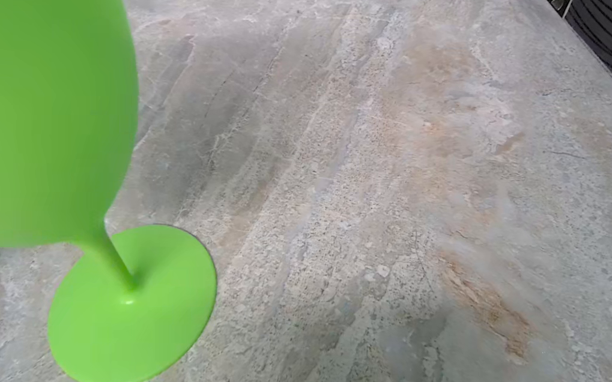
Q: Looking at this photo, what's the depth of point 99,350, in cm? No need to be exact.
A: 18cm from the camera.
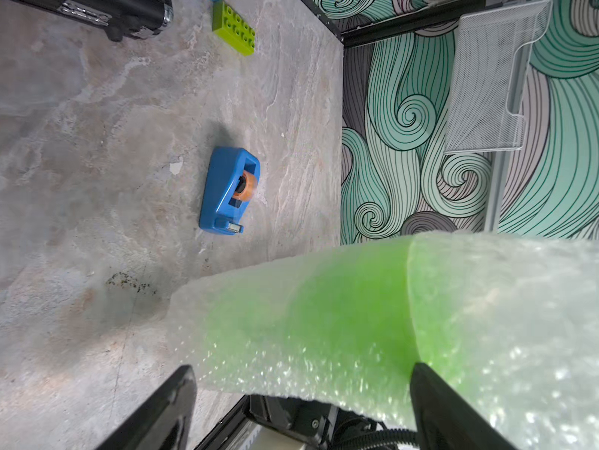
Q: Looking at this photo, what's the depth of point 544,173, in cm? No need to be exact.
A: 58cm from the camera.
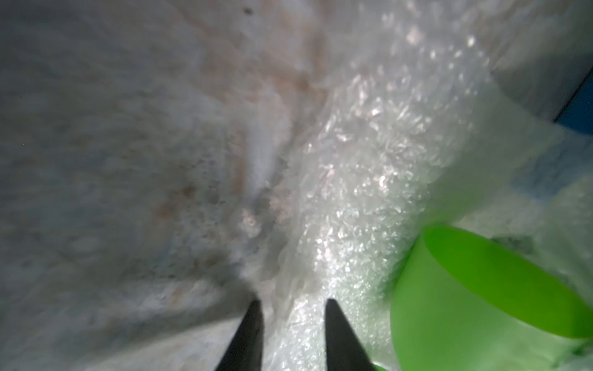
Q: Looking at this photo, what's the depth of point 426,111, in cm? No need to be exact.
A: 9cm from the camera.
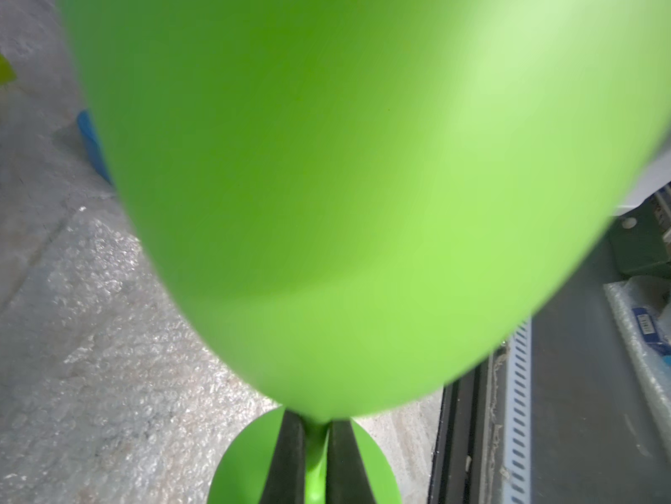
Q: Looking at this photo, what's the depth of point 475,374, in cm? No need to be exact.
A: 36cm from the camera.
